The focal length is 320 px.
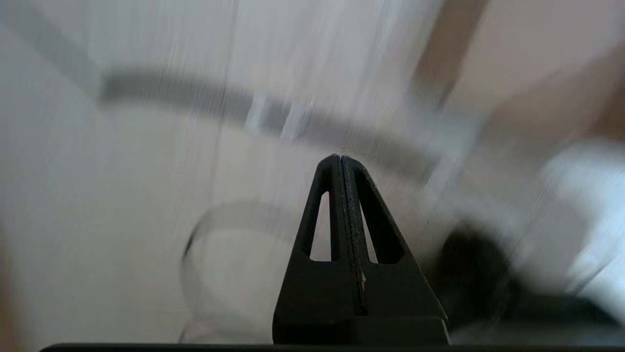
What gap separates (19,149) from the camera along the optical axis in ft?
1.781

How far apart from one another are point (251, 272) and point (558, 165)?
60.9 centimetres

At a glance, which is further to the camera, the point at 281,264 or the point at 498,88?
the point at 281,264

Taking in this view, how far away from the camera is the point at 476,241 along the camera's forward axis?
2.031 feet

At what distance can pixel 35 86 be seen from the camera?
49.7 cm

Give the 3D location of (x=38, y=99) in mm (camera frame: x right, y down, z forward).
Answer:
(-440, -129, 506)

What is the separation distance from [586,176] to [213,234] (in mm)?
696

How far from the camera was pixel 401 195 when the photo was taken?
57.7cm

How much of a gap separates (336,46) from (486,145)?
30.3 cm

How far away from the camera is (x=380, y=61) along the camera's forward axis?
0.477m

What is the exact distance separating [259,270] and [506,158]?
51.0 centimetres

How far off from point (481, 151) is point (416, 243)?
0.210 meters

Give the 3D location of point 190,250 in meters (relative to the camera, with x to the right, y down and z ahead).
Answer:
(-0.242, 0.138, 0.630)

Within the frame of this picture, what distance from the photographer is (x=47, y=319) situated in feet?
2.316

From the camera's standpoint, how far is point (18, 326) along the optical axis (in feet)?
2.336

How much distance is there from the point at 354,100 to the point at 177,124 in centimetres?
29.2

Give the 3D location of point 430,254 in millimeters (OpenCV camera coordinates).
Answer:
(238, 149, 635)

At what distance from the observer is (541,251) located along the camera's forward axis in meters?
0.633

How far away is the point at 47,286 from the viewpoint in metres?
0.671

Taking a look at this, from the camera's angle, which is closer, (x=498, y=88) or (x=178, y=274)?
(x=498, y=88)
